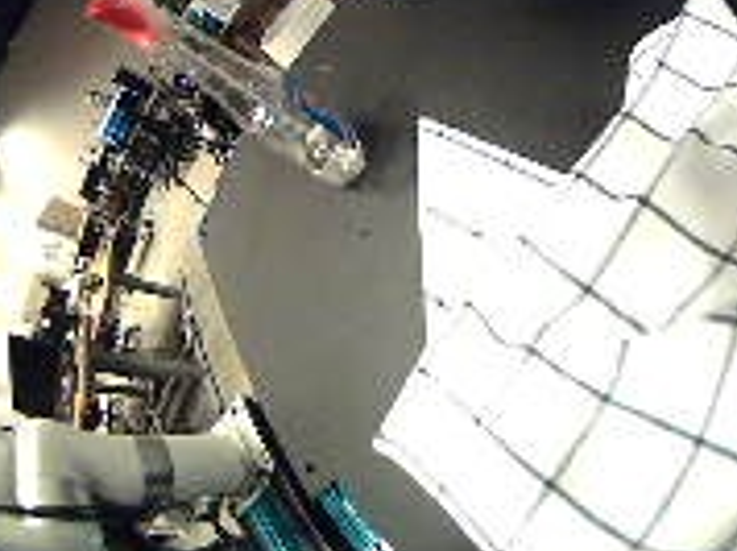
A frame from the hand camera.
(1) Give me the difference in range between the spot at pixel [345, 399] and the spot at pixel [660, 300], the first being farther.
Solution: 6 inches
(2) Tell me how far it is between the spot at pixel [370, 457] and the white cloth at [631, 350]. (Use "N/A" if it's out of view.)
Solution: 8 inches
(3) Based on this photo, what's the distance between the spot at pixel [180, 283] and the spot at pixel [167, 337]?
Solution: 19 inches
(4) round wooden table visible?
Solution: no
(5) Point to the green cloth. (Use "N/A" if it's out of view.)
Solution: N/A
